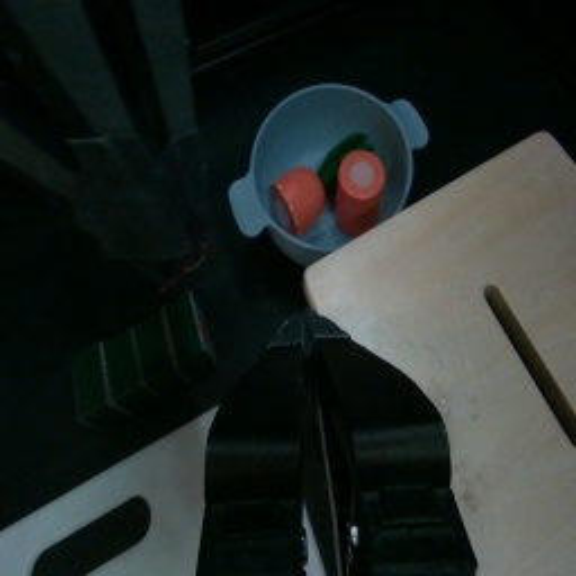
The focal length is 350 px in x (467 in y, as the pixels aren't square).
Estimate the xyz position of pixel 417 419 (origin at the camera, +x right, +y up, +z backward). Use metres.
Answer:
(0.027, -0.021, -0.075)

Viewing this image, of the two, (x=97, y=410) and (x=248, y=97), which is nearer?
(x=97, y=410)

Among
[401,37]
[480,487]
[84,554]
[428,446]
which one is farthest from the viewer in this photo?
[401,37]

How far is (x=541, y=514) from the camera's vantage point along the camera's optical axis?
5.04 inches

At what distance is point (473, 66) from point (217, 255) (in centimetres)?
31.9

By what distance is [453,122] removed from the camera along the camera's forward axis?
35.5 centimetres

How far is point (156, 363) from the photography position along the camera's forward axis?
0.242 m

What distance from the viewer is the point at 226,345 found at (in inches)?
11.11

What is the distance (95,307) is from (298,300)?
0.174 m

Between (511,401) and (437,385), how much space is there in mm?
30

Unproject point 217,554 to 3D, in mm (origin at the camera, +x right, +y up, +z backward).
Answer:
(-13, -37, -64)

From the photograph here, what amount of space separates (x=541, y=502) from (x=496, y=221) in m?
0.093

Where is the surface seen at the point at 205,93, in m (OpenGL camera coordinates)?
(-0.093, 0.160, -0.390)

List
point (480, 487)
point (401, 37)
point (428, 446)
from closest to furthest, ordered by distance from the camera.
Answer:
1. point (428, 446)
2. point (480, 487)
3. point (401, 37)

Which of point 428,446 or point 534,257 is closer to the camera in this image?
point 428,446

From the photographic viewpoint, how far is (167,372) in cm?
24.3

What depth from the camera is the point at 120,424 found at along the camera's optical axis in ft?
0.848

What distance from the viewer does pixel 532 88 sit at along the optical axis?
1.206 ft

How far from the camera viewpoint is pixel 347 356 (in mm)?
103

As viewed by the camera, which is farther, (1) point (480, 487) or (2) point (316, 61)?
(2) point (316, 61)

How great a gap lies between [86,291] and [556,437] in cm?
33.3

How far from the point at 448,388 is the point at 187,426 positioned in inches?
7.40

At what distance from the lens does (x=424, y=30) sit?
0.410 meters
